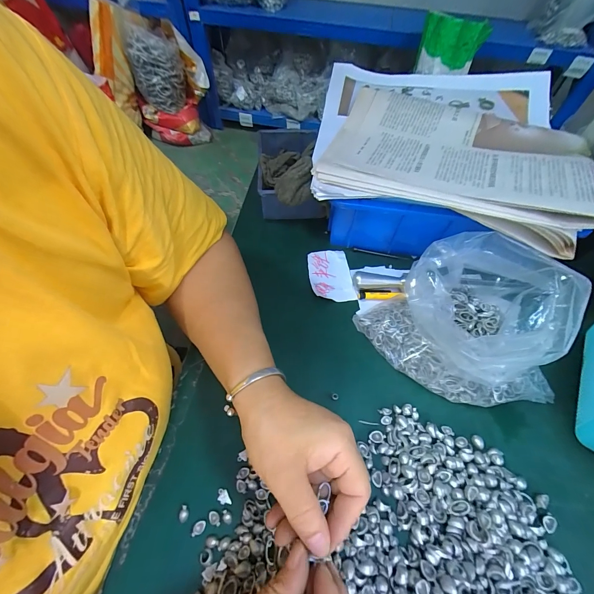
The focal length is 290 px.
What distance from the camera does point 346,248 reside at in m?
0.390

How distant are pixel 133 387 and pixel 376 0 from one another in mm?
2392

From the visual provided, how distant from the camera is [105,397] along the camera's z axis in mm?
188

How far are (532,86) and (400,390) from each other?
1.392 feet

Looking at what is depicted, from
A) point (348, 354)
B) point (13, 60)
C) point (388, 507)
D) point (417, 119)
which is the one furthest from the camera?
point (417, 119)

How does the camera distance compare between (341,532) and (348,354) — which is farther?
(348,354)

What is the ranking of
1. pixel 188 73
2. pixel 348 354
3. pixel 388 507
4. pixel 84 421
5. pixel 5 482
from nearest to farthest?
pixel 5 482, pixel 84 421, pixel 388 507, pixel 348 354, pixel 188 73

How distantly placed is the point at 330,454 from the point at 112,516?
0.505 ft

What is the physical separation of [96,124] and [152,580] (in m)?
0.309

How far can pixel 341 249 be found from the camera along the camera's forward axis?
1.279 feet

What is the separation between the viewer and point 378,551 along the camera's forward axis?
23.0 cm

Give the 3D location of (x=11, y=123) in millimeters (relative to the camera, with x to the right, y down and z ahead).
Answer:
(-120, -73, 126)

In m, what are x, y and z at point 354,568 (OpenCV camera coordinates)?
(0.043, 0.203, 0.220)

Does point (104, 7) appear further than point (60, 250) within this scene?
Yes

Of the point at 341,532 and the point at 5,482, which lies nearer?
the point at 5,482

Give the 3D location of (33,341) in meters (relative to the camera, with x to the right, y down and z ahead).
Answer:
(-0.131, 0.022, 0.150)

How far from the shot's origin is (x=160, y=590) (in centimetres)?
21.8

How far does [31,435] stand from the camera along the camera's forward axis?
0.164 m

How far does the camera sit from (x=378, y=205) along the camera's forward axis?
1.040ft

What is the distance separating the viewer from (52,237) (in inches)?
5.90

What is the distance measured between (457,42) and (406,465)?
138.1 cm

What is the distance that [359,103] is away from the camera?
1.282 feet

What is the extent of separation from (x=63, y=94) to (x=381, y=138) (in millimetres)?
317
